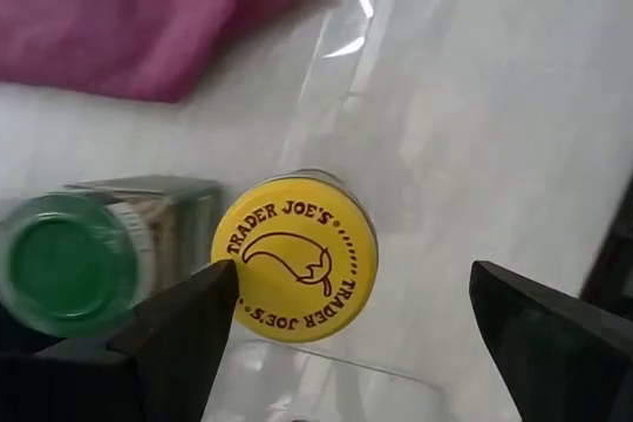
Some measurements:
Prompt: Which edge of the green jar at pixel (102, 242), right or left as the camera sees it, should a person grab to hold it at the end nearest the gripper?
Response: right

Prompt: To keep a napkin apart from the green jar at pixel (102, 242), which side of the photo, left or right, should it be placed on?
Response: right

